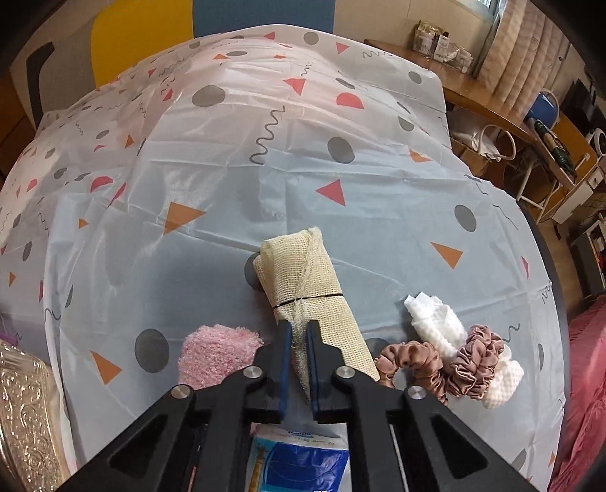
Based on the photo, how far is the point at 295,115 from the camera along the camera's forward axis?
18.7 cm

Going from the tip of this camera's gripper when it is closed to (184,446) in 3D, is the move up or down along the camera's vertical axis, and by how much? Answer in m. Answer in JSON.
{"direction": "down", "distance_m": 0.018}

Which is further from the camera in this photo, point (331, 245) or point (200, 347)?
point (331, 245)

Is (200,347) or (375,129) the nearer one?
(200,347)

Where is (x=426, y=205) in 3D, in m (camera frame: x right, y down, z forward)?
(0.122, -0.056, 0.193)

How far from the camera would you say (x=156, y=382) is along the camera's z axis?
12.3 centimetres

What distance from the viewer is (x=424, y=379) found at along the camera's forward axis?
0.379 feet

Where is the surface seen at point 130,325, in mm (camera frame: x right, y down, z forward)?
(-123, 45, 136)

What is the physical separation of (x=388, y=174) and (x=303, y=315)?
0.167 metres

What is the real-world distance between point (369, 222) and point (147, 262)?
0.176m

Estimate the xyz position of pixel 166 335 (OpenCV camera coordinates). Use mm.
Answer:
(-90, 49, 137)

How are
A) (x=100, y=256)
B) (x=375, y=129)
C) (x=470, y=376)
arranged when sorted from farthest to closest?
(x=375, y=129), (x=100, y=256), (x=470, y=376)

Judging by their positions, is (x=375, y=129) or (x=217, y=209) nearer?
(x=217, y=209)

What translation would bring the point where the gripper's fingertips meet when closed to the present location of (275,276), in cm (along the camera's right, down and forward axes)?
(-1.4, -3.0, 0.0)

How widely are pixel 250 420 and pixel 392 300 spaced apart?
12.5cm

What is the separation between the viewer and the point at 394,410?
0.060 m

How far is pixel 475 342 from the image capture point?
0.345 ft

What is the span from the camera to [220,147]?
0.166 m

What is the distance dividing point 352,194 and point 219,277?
12.6cm

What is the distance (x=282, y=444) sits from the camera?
9.4cm

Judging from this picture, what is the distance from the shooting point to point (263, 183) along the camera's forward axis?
17.7 cm

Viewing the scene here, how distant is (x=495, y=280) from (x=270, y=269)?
20.7cm

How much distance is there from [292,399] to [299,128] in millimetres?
219

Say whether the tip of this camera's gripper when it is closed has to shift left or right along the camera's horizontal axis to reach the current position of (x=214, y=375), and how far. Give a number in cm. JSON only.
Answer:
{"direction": "left", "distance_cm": 4.1}

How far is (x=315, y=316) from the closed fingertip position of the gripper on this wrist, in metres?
0.016

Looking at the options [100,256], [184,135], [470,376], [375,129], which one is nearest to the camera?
[470,376]

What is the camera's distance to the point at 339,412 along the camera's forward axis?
6.5 cm
